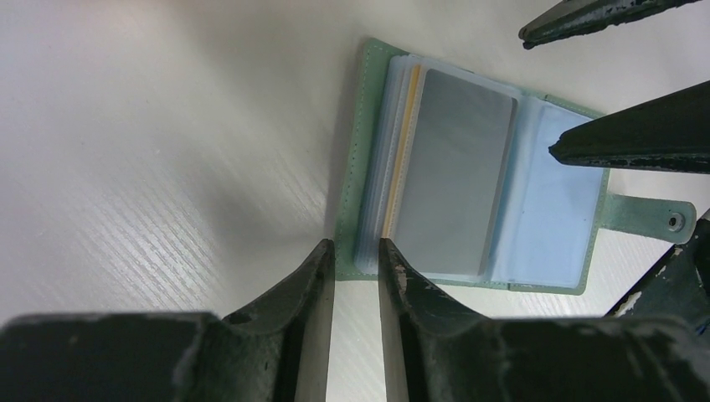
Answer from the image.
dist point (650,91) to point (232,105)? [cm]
~24.3 centimetres.

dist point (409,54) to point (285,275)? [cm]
~11.1 centimetres.

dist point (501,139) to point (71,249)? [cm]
~18.5 centimetres.

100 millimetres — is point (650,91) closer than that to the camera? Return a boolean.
False

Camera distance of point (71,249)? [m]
~0.129 metres.

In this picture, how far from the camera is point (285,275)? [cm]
~15.6 centimetres.

